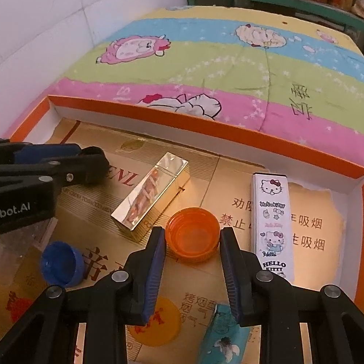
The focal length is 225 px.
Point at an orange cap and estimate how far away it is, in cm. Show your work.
Location: (192, 238)
Edge pixels: (192, 206), (192, 263)
Span in pixels = 263 - 206 = 57 px
Real span ≈ 3.2 cm
Distance from the camera = focal length · real span / span in pixels = 225 · 3.2 / 57 = 12.6 cm
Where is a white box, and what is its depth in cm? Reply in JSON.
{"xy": [273, 221], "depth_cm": 12.6}
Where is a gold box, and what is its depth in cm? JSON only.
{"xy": [150, 194], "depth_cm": 13.4}
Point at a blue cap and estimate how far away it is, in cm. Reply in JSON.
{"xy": [62, 262], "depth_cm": 11.9}
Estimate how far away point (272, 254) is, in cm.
11.5
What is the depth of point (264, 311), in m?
0.065
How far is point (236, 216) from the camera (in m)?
0.142
